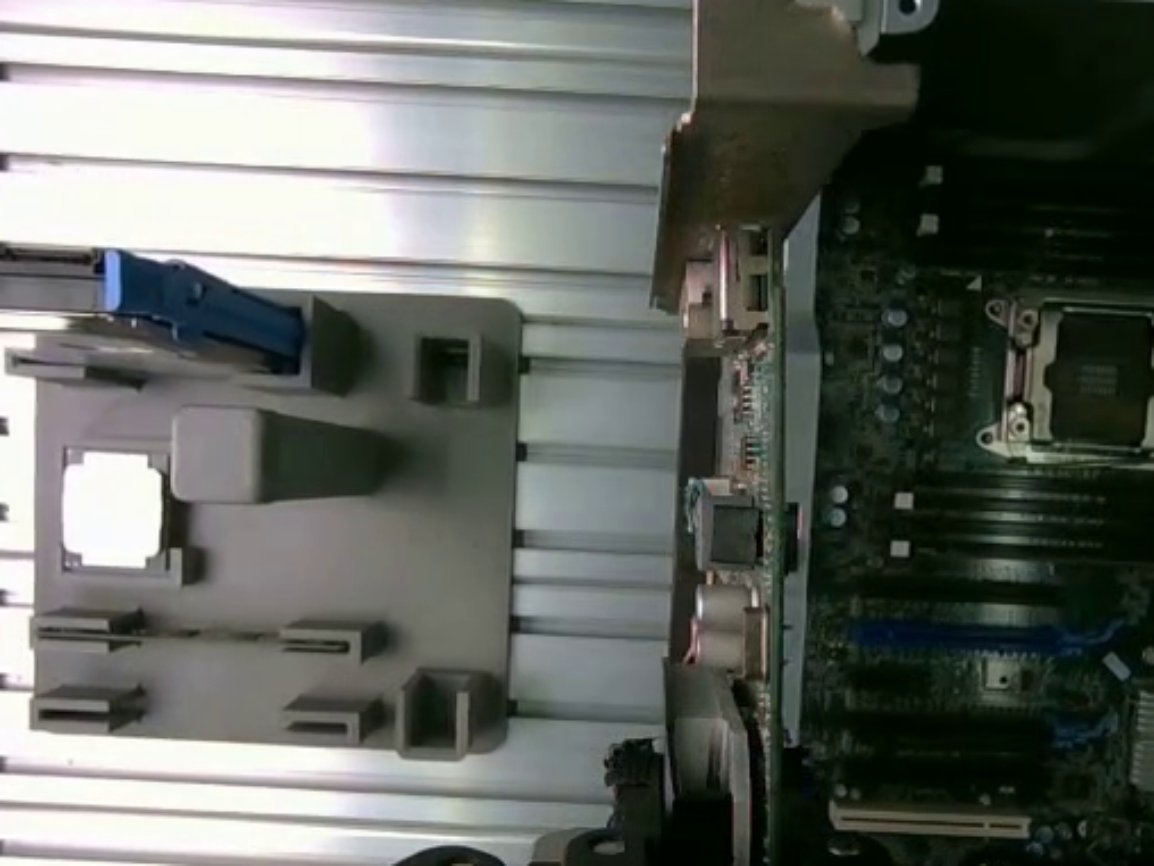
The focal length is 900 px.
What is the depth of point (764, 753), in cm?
12.8
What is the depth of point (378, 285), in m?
0.406
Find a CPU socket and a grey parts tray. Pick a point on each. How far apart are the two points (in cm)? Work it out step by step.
CPU socket: at (1102, 364), depth ≈ 38.6 cm
Grey parts tray: at (289, 614), depth ≈ 40.9 cm
Offset across the image ≈ 37.9 cm
Depth offset = 40.9 - 38.6 = 2.3 cm
Distance = √(offset across the image² + depth offset²) = √(37.9² + 2.3²) = 38.0 cm
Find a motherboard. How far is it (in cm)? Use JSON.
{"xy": [1098, 585], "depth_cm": 39.4}
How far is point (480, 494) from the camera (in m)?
0.406
